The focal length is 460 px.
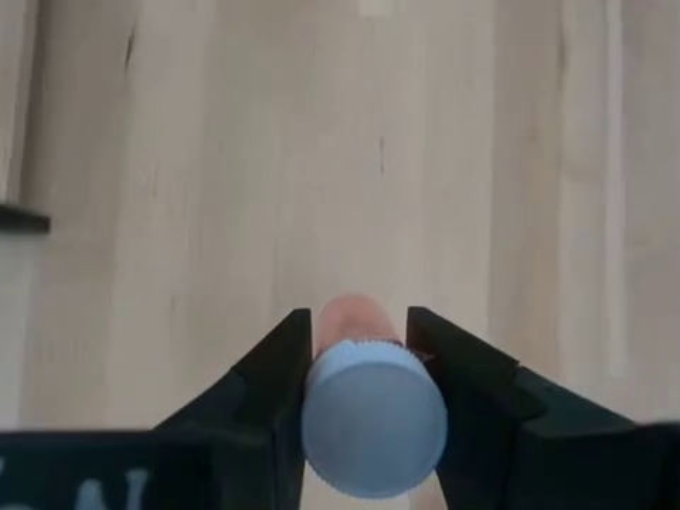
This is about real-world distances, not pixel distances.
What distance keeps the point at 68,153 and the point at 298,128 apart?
143mm

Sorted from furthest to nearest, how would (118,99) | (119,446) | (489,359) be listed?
1. (118,99)
2. (489,359)
3. (119,446)

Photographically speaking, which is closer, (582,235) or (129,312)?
(129,312)

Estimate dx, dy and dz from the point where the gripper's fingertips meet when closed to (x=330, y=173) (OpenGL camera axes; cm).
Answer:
(-1.2, 7.0, -18.5)

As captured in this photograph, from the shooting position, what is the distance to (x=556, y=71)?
0.322 metres

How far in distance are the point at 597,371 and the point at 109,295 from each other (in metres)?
0.315

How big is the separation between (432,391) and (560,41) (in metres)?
0.331

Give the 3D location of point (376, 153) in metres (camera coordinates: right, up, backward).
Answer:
(0.023, 0.066, -0.300)

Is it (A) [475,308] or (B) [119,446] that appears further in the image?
(A) [475,308]

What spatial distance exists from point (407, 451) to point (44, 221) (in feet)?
0.864

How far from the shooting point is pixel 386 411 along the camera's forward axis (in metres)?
0.079

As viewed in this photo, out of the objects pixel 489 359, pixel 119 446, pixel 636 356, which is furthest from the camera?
pixel 636 356

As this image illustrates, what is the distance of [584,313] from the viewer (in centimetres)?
31.0

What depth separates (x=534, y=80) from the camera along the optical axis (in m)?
0.320

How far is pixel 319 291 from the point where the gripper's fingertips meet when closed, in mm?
178

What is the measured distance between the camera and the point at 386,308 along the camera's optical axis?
0.292 m

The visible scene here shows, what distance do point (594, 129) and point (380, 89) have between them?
6.01 inches

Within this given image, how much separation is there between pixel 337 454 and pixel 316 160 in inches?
9.29

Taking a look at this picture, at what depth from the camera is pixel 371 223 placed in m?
0.295

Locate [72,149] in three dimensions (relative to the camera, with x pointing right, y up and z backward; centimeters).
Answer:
(-16.5, 6.5, -27.3)

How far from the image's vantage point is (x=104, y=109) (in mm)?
278

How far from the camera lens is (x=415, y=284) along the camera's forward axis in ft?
0.971

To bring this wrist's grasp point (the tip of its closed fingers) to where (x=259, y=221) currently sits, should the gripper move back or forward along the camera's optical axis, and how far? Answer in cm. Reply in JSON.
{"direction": "forward", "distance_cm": 17.6}

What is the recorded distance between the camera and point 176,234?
0.912 feet

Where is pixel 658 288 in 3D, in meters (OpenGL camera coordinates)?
(0.216, -0.023, -0.319)

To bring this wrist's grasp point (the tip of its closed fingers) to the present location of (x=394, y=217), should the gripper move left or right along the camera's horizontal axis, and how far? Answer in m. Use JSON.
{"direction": "right", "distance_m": 0.029}
